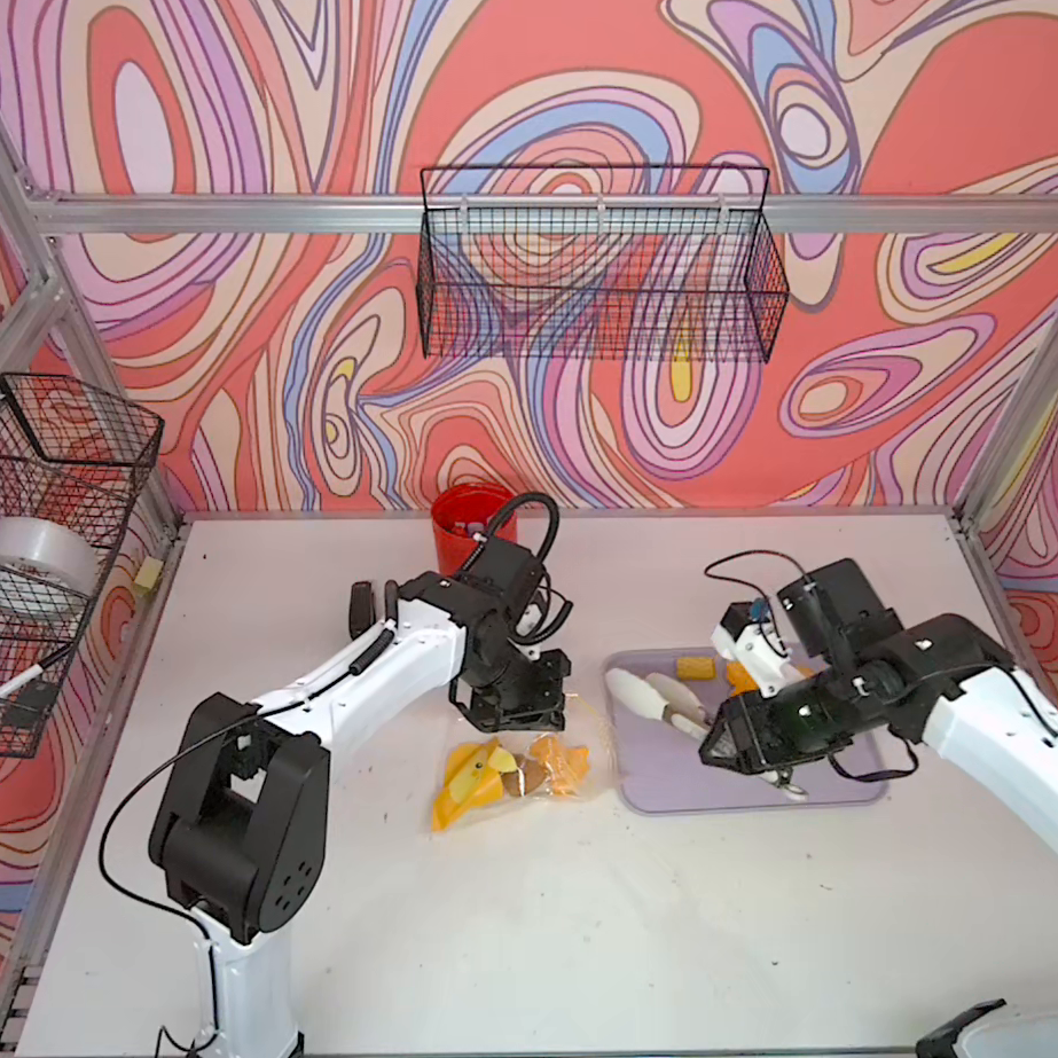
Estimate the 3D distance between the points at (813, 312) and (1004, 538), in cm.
45.7
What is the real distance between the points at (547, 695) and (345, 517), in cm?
58.4
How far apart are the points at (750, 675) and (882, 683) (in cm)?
17.1
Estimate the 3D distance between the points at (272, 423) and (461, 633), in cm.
64.0
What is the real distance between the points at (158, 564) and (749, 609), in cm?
86.5
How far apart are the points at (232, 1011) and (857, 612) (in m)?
0.529
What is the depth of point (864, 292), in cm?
102.0
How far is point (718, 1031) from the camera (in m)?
0.811
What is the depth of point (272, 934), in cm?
51.9
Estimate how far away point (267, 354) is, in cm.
106.6
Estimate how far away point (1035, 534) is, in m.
1.122
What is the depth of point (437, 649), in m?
0.627
